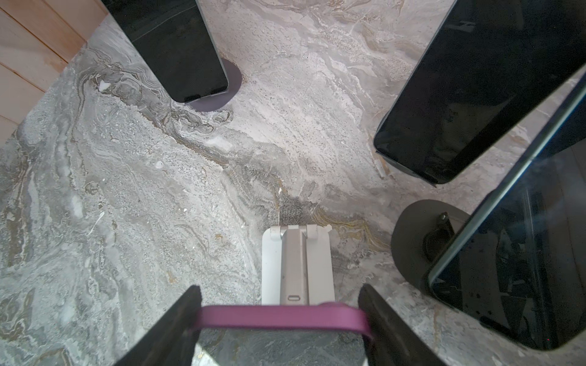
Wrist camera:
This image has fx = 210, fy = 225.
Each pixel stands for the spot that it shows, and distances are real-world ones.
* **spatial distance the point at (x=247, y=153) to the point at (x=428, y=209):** 0.200 m.
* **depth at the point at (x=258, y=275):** 0.204 m.
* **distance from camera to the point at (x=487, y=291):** 0.123 m.
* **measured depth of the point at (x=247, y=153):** 0.248 m.
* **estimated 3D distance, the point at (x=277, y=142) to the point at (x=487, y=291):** 0.206 m.
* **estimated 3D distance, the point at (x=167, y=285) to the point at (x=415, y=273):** 0.242 m.
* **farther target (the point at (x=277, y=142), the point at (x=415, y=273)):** The point at (x=277, y=142).
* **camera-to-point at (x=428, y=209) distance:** 0.200 m.
